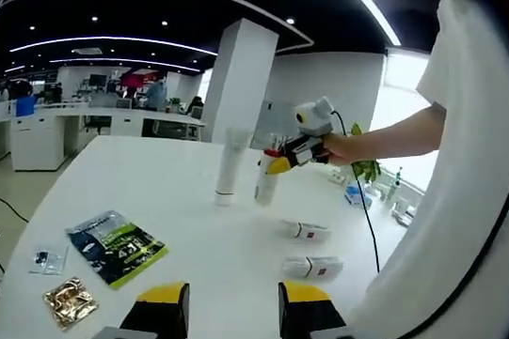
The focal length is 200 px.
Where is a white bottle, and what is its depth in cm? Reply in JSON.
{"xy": [312, 269], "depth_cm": 29.9}
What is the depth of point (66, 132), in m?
2.015
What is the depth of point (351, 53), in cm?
200.4
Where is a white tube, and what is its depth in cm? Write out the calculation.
Pixel: (237, 137)
Opposite edges: (225, 205), (239, 129)
Size in pixels = sqrt((239 - 225)^2 + (205 - 129)^2) = 77 px
Real size ≈ 18.0 cm
Depth = focal length * real size / size in pixels = 200 * 18.0 / 77 = 46.8 cm
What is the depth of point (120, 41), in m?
3.522
